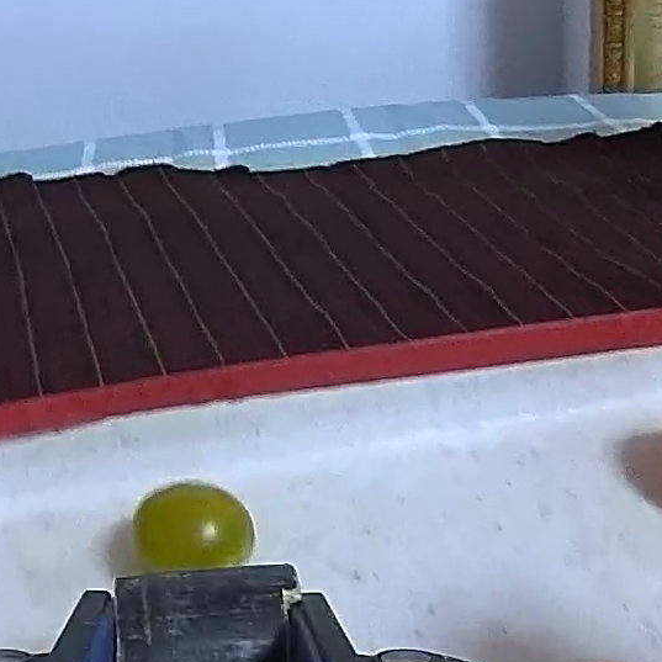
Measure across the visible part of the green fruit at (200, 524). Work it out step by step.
Actual size: about 3.3 cm
Endpoints: (133, 530), (251, 520)
Size in the image = sqrt((251 - 133)^2 + (530 - 520)^2) = 118 px
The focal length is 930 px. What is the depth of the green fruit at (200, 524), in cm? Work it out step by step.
Depth = focal length * actual size / size in the image = 930 * 3.3 / 118 = 26.0 cm
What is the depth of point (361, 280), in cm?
41.4
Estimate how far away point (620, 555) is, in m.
0.25
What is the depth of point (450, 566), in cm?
26.0
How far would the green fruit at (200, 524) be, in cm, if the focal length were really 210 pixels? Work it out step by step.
Depth = focal length * actual size / size in the image = 210 * 3.3 / 118 = 5.9 cm
